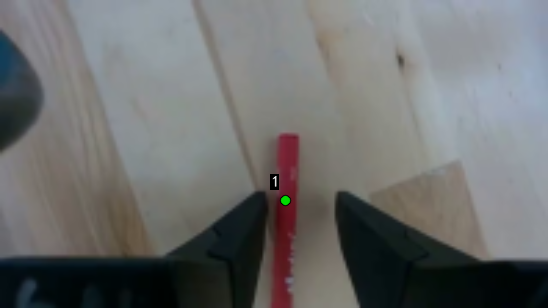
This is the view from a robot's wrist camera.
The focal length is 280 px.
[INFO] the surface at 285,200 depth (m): 0.093
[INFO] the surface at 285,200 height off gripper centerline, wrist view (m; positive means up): +0.010
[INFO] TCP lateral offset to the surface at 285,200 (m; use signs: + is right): -0.007
